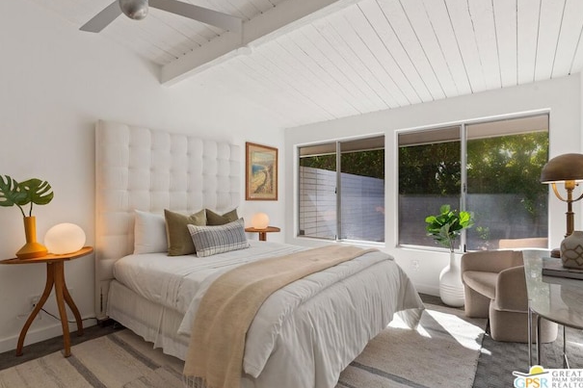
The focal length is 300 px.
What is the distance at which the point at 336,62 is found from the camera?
2911 millimetres

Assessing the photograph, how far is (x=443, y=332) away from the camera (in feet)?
8.68

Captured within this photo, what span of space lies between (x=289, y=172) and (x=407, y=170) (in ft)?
6.40

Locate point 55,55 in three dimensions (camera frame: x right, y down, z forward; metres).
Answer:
(-2.07, -1.22, 2.62)

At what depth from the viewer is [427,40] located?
8.08ft

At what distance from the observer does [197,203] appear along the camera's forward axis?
359 cm

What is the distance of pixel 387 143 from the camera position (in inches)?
164

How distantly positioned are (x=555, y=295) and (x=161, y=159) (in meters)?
3.30

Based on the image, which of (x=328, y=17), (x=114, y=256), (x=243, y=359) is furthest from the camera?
(x=114, y=256)

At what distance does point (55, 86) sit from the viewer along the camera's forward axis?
2.61m

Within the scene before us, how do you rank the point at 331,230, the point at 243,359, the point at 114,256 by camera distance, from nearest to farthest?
the point at 243,359
the point at 114,256
the point at 331,230

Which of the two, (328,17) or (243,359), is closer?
(243,359)

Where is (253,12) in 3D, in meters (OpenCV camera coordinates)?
(-0.30, -1.46, 2.38)

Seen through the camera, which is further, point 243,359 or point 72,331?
point 72,331

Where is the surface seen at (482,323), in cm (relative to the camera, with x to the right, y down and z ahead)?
(183, 124, 284)

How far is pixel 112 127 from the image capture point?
110 inches

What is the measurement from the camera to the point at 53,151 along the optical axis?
259 cm

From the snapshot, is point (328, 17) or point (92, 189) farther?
point (92, 189)

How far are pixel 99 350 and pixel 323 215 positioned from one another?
3482 mm

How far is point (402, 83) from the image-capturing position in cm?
327

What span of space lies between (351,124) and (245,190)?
1.88 m

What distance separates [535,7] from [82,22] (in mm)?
3623

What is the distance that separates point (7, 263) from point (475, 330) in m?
3.79
